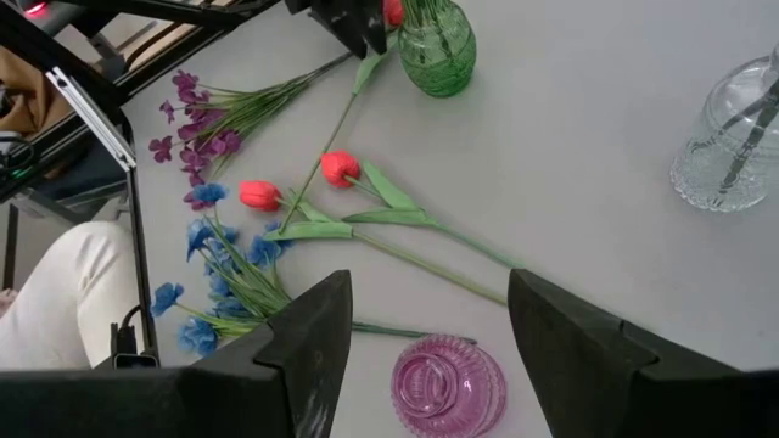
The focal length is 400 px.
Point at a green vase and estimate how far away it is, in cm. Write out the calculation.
Pixel: (436, 38)
Endpoints: (399, 48), (476, 48)
Size in pixels = 476 − 399 = 77 px
Physical size ≈ 7.5 cm
Depth = focal length × physical size / size in pixels = 400 × 7.5 / 77 = 39.0 cm
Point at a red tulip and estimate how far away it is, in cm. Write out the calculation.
Pixel: (338, 163)
Endpoints: (323, 169), (359, 169)
Size in pixels = 359 − 323 = 36 px
Physical size ≈ 3.7 cm
Depth = focal length × physical size / size in pixels = 400 × 3.7 / 36 = 41.1 cm
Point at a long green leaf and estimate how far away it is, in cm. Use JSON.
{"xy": [396, 198], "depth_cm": 37.6}
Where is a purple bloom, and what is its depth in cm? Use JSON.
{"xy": [161, 146], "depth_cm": 47.3}
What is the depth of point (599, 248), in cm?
31.4
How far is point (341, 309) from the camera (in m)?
0.088
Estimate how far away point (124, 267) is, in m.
0.506
